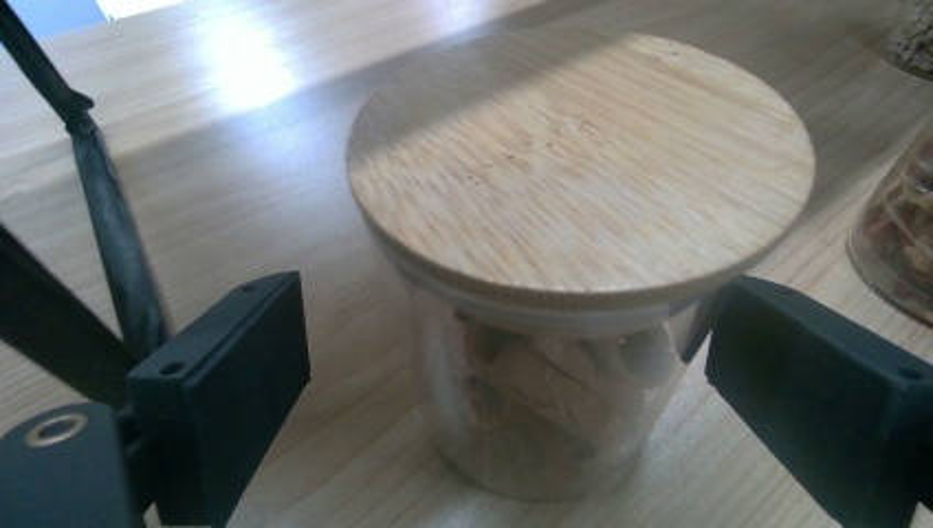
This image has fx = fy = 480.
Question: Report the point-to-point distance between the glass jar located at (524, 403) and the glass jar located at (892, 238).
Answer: About 140 millimetres.

